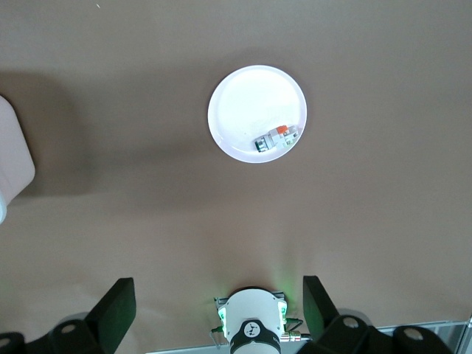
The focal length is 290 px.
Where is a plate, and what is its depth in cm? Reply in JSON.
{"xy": [258, 99], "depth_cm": 53.2}
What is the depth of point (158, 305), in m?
0.78
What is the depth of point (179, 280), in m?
0.74
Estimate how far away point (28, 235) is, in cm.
66.4
